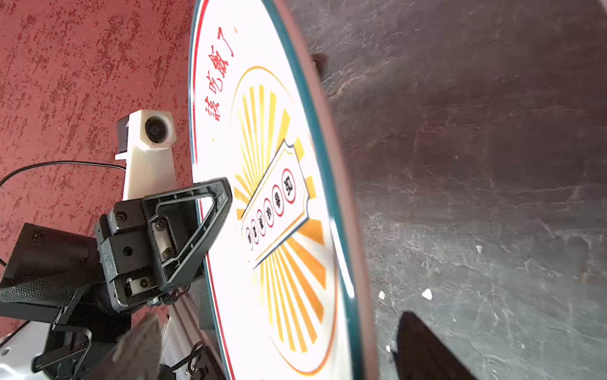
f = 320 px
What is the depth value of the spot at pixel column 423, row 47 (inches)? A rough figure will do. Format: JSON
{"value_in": 15}
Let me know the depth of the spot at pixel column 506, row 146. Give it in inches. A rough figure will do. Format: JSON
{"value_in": 11}
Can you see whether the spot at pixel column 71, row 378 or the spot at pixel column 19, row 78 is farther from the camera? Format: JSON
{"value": "spot at pixel column 19, row 78"}
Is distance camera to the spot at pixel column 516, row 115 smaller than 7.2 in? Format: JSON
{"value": false}
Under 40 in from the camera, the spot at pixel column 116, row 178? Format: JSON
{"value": true}
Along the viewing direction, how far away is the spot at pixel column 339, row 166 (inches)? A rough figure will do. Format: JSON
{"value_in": 2}
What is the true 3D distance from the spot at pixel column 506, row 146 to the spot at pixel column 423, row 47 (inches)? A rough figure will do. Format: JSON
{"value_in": 6}
